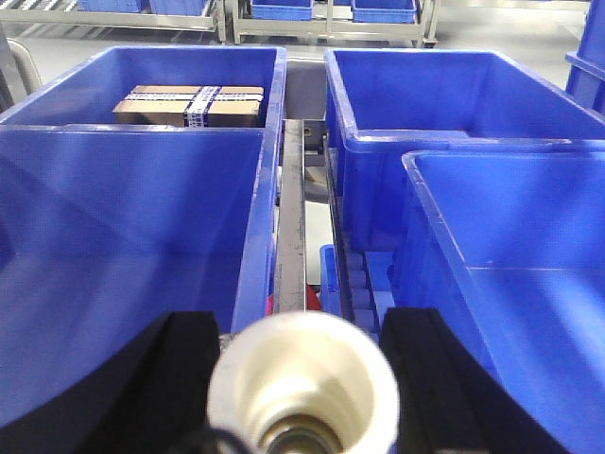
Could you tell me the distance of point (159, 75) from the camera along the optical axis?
874mm

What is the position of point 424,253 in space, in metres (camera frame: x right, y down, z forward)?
(0.118, 0.043, 0.416)

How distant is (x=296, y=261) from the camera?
0.54 meters

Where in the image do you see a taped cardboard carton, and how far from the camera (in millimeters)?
(188, 103), 794 millimeters

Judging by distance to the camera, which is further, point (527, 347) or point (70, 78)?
point (70, 78)

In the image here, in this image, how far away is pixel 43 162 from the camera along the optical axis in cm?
50.5

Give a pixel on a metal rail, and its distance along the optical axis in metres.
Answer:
(291, 218), 0.618 metres

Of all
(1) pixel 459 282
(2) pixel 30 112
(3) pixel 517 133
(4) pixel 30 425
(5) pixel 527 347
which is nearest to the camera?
(4) pixel 30 425

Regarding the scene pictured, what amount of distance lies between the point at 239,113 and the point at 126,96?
22.4 cm

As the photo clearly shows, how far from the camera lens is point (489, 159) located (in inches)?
19.60

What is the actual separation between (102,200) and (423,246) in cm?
35.4

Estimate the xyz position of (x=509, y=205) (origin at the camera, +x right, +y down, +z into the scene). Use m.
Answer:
(0.244, 0.000, 0.529)

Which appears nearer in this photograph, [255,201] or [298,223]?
[255,201]

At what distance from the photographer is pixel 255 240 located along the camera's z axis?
0.34 m

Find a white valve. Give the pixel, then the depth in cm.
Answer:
[303, 374], 10.1 cm

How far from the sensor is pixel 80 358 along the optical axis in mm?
437

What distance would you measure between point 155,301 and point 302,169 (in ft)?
1.06

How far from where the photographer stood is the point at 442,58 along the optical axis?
35.32 inches

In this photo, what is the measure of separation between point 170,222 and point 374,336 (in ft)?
0.87

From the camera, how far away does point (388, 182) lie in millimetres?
537
